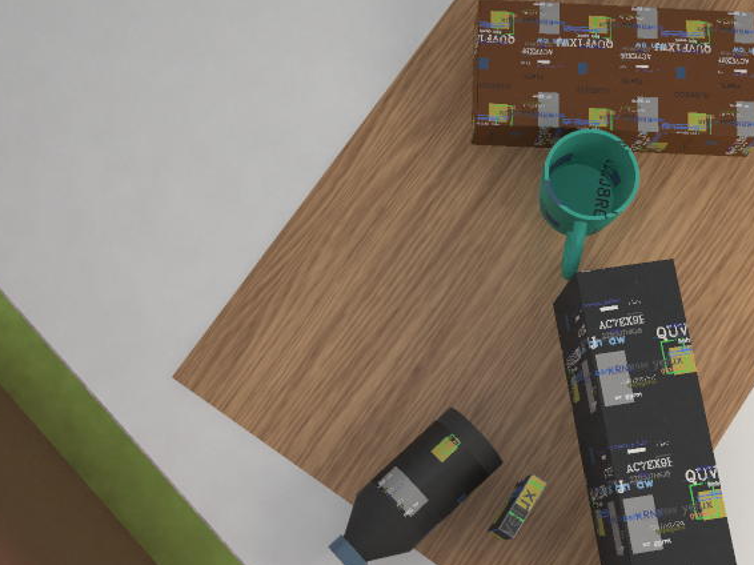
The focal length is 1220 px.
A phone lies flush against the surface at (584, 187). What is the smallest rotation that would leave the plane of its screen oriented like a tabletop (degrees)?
roughly 0°
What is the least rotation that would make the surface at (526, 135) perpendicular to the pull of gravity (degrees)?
roughly 90°
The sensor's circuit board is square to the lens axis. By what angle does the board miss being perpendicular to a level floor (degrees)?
roughly 77°
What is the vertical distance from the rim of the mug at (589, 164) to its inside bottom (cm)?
roughly 6.1 centimeters
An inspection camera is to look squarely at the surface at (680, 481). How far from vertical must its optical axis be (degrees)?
roughly 0°
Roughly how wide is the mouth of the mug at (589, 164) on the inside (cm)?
roughly 6.6 centimeters
